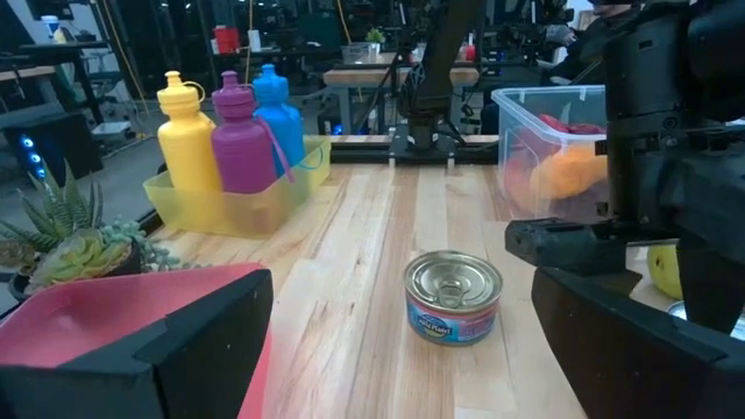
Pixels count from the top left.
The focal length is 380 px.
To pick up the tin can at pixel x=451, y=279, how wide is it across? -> 7.9 cm
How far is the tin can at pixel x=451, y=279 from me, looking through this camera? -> 33.8 cm
